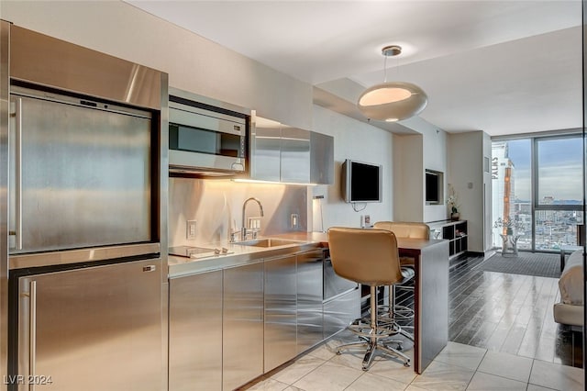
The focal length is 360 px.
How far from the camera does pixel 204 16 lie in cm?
241

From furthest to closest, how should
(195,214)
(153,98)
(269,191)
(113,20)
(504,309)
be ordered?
1. (504,309)
2. (269,191)
3. (195,214)
4. (113,20)
5. (153,98)

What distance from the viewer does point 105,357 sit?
1.62 m

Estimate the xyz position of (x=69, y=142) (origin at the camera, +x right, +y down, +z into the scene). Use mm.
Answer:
(-943, -222, 1527)

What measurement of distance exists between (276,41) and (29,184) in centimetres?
199

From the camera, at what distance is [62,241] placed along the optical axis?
151 centimetres

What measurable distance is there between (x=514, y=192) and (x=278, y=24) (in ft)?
27.6

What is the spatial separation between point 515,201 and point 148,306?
30.5 feet

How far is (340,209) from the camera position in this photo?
4988 millimetres

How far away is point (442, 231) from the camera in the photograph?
722cm

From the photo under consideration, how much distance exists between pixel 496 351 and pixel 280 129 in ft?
8.41

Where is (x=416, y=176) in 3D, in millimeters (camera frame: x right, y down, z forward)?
(2315, -353, 6816)

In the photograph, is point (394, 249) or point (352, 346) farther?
point (352, 346)

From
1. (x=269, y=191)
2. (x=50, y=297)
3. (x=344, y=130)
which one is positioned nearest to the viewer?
(x=50, y=297)

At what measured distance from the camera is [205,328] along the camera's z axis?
2088mm

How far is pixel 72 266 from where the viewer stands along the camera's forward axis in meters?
1.52

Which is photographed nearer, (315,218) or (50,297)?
(50,297)

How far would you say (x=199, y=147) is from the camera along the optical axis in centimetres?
228

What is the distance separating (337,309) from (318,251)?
654 millimetres

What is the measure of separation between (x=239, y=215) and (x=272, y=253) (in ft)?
2.14

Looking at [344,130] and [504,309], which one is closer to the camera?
[504,309]

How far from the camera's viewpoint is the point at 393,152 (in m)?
6.86

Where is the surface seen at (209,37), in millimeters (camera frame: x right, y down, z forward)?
(-628, -1183, 2717)
